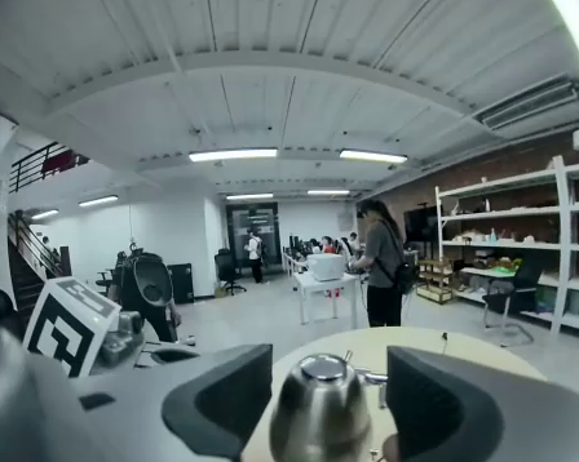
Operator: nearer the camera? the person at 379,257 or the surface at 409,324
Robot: Going with the person at 379,257.
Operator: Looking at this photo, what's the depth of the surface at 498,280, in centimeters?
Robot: The surface at 498,280 sits about 176.0 centimeters away.
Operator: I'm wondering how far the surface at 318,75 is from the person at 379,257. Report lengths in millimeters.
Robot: Roughly 1680 millimeters.
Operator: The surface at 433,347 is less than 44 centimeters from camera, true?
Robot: No.
